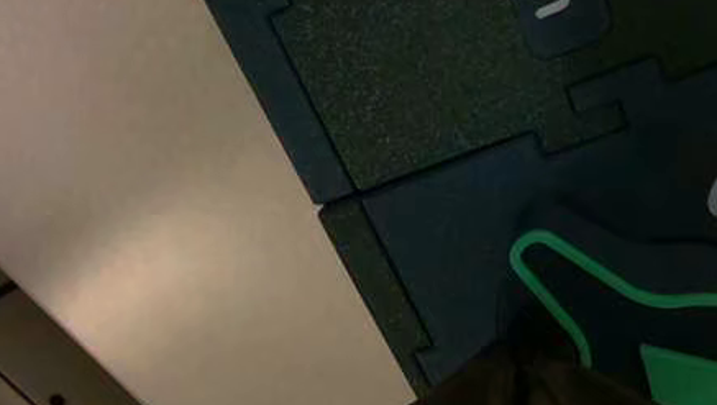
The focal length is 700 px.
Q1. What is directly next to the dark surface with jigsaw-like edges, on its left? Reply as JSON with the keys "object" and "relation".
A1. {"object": "large pale beige panel", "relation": "next to"}

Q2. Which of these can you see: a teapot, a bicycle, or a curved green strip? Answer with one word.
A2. Strip

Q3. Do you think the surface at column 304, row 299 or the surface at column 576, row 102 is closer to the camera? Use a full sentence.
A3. Looking at the surface at column 304, row 299 and the surface at column 576, row 102, the camera sits closer to the surface at column 576, row 102.

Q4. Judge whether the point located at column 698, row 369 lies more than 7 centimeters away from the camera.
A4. Yes

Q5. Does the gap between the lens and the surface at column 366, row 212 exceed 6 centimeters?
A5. Yes

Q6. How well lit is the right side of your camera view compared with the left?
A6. The right side is much darker than the left.

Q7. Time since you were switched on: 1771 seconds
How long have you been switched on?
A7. I have been switched on for 1771 seconds.

